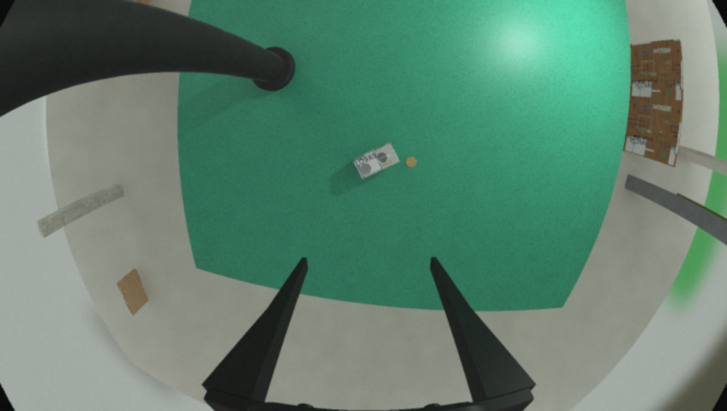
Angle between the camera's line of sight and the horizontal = 69 deg
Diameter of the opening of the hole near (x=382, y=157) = 0.7 in
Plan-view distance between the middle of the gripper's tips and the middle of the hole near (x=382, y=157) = 0.7 in
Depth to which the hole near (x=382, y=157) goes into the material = 0.4 in
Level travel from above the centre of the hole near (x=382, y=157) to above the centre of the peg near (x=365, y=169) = 1.4 in
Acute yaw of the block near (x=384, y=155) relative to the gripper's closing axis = 26 deg
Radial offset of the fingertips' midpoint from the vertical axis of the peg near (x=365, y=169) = 0.8 in
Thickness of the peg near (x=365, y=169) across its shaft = 0.7 in
